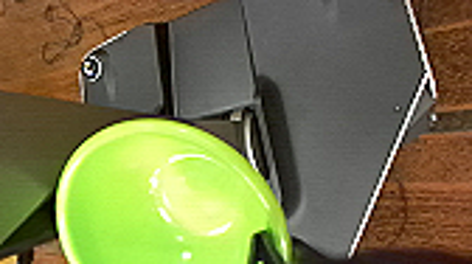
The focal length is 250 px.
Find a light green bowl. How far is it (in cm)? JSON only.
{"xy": [167, 200], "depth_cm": 14.4}
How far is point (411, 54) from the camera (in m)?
0.336
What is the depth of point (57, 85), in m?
0.962
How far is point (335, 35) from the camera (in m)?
0.378
